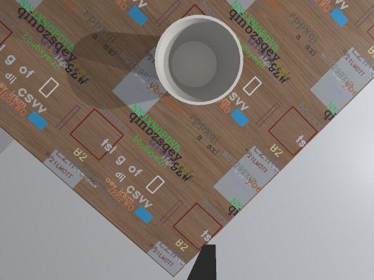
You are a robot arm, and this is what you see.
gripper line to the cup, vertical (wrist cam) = 0.025m up
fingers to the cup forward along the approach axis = 0.353m
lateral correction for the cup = left
